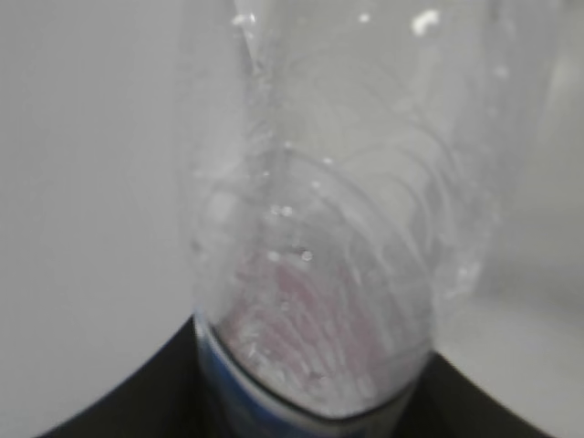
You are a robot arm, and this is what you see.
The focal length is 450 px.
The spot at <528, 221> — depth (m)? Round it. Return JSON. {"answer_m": 0.24}
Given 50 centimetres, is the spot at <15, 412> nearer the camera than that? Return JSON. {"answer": true}
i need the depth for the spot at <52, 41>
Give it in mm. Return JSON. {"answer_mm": 303}
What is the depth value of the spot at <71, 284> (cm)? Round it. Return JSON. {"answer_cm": 30}
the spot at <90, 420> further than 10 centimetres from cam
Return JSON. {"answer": false}
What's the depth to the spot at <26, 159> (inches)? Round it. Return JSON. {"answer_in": 12}
